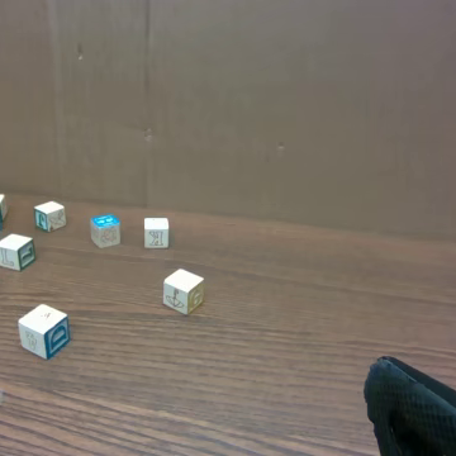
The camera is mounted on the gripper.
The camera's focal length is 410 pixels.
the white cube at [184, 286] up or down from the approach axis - Down.
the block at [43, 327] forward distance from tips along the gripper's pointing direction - 8.0 inches.
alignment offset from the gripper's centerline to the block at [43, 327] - 4.2 inches left / 5.8 inches down.
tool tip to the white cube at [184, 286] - 12.1 inches.
